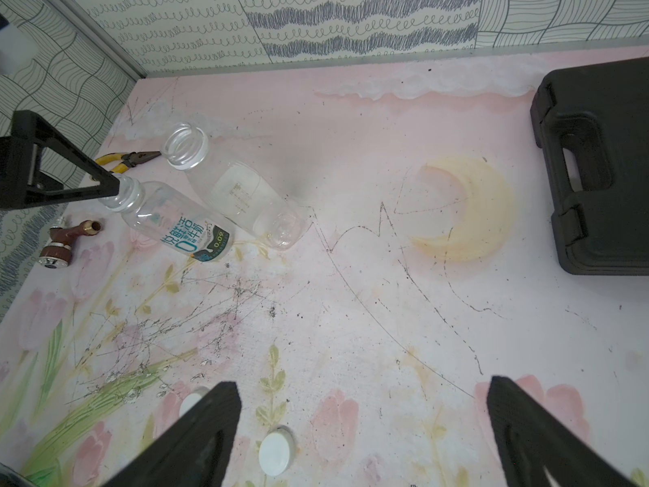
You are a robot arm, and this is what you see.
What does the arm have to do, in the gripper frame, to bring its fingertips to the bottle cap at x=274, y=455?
9.8 cm to the left, 25.5 cm down, 11.0 cm forward

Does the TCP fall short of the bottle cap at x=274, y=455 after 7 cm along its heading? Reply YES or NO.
YES

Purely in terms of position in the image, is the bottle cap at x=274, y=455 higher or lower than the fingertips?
lower

